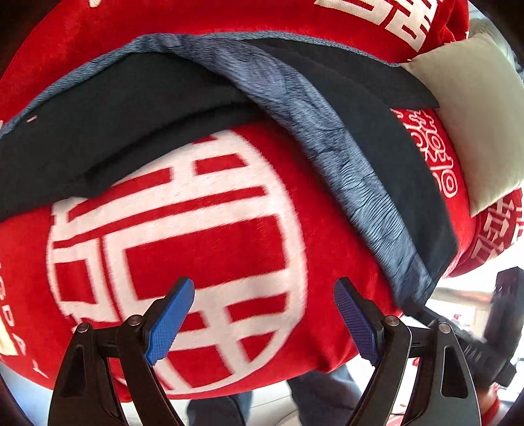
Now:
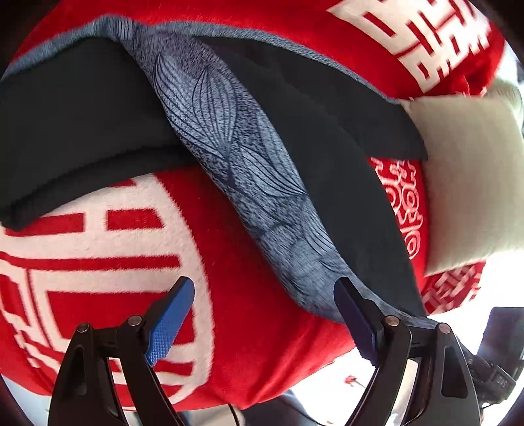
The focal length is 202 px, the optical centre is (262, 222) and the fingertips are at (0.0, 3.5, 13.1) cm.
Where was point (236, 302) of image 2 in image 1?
[322, 221]
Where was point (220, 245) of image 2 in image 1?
[298, 173]
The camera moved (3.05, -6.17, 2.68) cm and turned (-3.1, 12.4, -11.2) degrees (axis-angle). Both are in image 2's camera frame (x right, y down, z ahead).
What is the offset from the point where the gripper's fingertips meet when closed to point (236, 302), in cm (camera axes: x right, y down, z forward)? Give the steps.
In image 1: (322, 221)
Lens distortion: small
Without the rotation = (322, 221) rotated by (3.1, -12.4, 11.2) degrees = (277, 217)
Shift in y = 217 − 302 = -85 px
Pixels from centre = 217 − 222 = -5 px
Depth = (focal length × move down − pixels from centre × move ahead) / shift = (202 × (-6.17) − (-5) × 2.68) / (-85) = (-1246.34 − (-13.4)) / (-85) = -1232.94 / (-85) = 14.5 cm
Right of the camera ≈ -2.0 cm
Down from the camera ≈ 6.1 cm
Offset = (right, down, depth) − fingertips = (-2.0, 6.1, 14.5) − (0.0, 3.5, 13.1) = (-2.0, 2.6, 1.4) cm
Between the fingers? no
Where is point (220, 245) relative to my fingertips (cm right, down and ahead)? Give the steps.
In image 1: (298, 173)
Lens distortion: small
Without the rotation = (298, 173) rotated by (3.1, -12.4, 11.2) degrees = (264, 166)
Shift in y = 166 − 245 = -79 px
Pixels from centre = 166 − 222 = -56 px
Depth = (focal length × move down − pixels from centre × move ahead) / shift = (202 × (-6.17) − (-56) × 2.68) / (-79) = (-1246.34 − (-150.08)) / (-79) = -1096.26 / (-79) = 13.9 cm
Right of the camera = (x − centre x) × depth / focal length = (220 − 262) × 13.9 / 202 = -2.9 cm
Down from the camera = (y − centre y) × depth / focal length = (245 − 222) × 13.9 / 202 = 1.6 cm
Offset = (right, down, depth) − fingertips = (-2.9, 1.6, 13.9) − (0.0, 3.5, 13.1) = (-2.9, -1.9, 0.8) cm
Between the fingers? maybe
